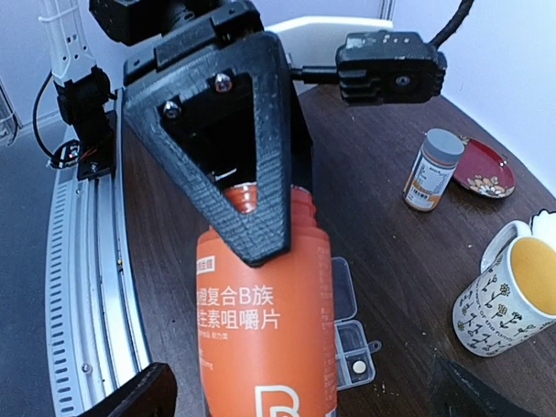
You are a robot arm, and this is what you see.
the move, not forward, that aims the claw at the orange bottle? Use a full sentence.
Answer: You point straight at the orange bottle after moving 1.1 centimeters left and 2.2 centimeters up.
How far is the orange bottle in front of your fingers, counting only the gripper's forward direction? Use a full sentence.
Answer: The gripper's remaining advance to be level with the orange bottle is 0.9 centimeters.
